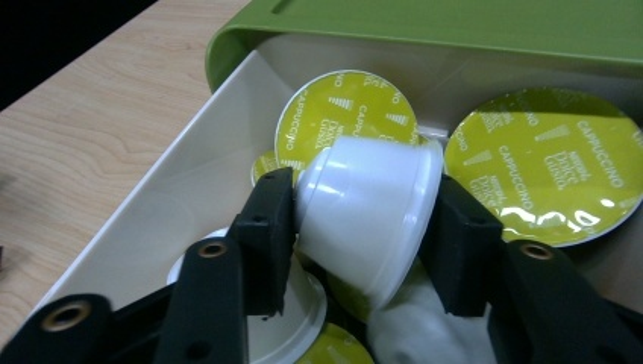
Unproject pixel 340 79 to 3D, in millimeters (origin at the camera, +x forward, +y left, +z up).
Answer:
(113, -7, 35)

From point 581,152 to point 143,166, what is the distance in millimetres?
281

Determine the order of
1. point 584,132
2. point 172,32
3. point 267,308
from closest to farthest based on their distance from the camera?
point 267,308 < point 584,132 < point 172,32

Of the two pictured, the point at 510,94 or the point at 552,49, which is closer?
the point at 552,49

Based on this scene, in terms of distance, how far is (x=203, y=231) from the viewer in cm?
11.6

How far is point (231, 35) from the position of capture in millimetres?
117

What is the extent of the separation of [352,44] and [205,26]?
1.209 feet

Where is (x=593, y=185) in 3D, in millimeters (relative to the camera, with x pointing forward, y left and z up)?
(90, -75, -1)

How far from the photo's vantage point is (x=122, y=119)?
1.027 feet

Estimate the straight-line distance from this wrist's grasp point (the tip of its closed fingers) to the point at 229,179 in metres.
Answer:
0.045

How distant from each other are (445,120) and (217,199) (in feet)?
0.302

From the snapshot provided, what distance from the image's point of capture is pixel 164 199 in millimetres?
101

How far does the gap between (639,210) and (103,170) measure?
1.062 feet

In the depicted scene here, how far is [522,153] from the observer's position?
10.2 cm

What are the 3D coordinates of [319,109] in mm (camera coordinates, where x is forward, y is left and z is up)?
(115, 1, 25)

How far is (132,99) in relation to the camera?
1.086ft

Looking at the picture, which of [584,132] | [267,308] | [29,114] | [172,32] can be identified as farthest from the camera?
[172,32]

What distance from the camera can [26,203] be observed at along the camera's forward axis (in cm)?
26.2

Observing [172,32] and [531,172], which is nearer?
[531,172]

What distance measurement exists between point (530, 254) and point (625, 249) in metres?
0.044

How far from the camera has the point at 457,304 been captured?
7.3 cm

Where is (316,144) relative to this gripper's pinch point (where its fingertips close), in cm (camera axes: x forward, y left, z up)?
(0.5, 1.1, 2.0)

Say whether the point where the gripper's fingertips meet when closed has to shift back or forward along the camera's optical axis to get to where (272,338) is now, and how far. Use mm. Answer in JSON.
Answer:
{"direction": "back", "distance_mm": 31}

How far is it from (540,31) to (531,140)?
0.031 metres

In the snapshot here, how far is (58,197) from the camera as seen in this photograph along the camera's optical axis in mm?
260

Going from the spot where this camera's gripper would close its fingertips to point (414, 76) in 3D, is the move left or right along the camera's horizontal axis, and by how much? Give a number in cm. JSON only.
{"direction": "right", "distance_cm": 2.4}
